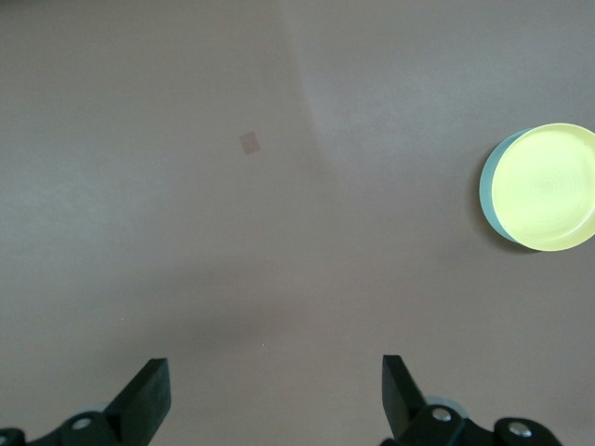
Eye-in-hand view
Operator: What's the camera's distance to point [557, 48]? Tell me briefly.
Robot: 532 millimetres from the camera.
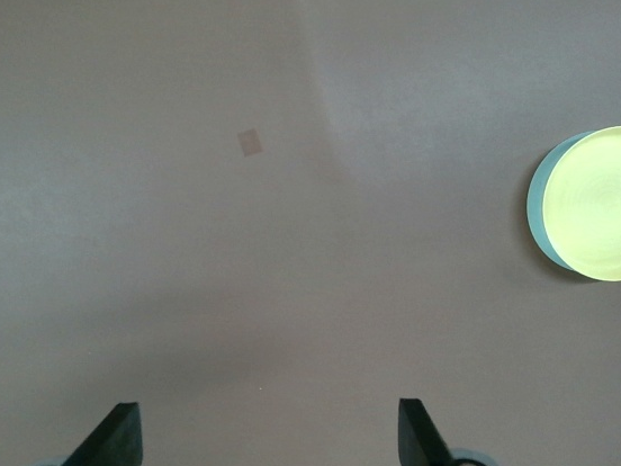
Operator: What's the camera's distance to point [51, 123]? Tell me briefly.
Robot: 533 millimetres from the camera.
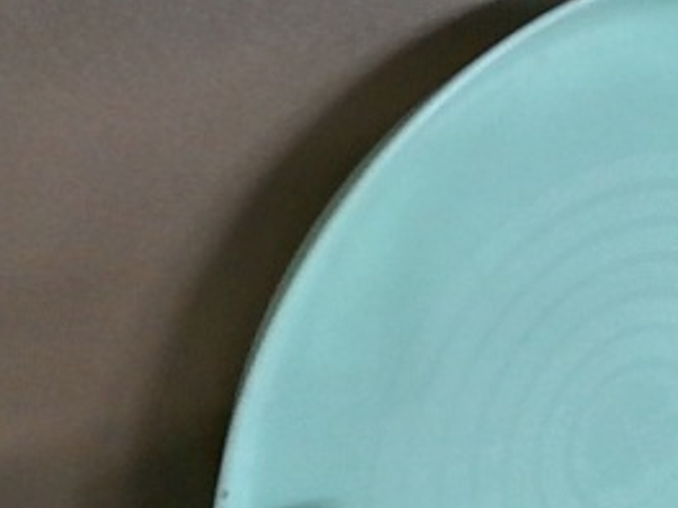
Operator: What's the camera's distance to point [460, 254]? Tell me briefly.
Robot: 161 millimetres from the camera.
